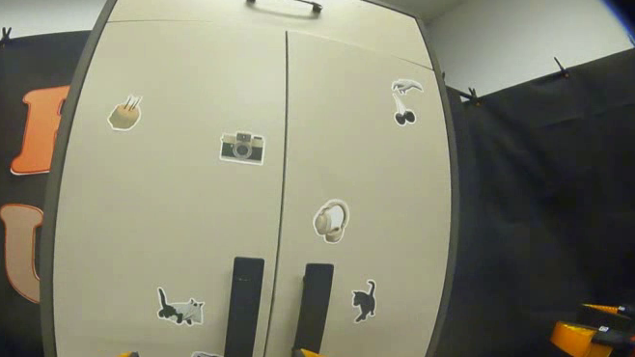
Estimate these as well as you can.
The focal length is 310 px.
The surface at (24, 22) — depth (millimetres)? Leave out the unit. 638
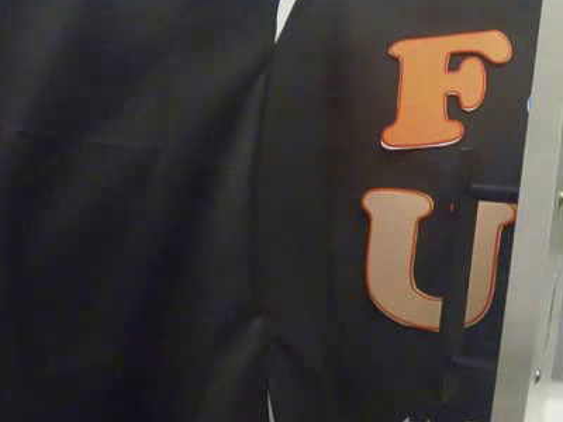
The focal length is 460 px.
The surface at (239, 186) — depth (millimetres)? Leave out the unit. 971
